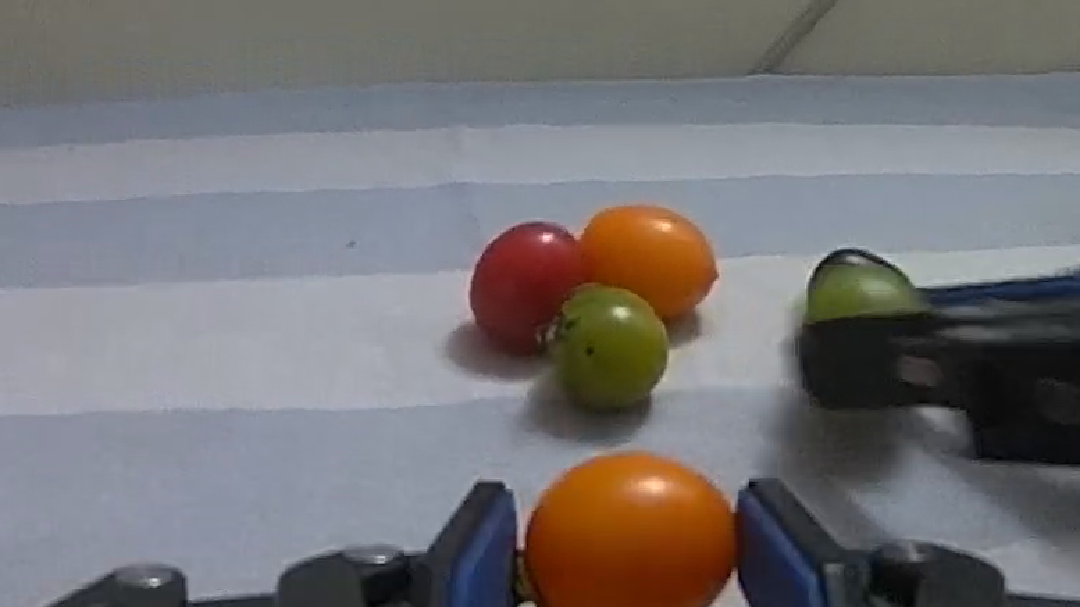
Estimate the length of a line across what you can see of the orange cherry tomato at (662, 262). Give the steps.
Physical size ~ 3.4 cm
Edges: (588, 223), (710, 288)
Size in the image = sqrt((710 - 588)**2 + (288 - 223)**2) = 138 px
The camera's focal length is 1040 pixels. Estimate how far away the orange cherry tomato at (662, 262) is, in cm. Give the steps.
Depth = focal length * physical size / size in the image = 1040 * 3.4 / 138 = 25.6 cm
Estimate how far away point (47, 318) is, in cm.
24.0
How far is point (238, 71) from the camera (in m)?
0.426
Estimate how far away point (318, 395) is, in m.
0.224
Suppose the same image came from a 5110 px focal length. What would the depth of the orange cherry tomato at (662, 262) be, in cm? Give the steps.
Depth = focal length * physical size / size in the image = 5110 * 3.4 / 138 = 125.9 cm
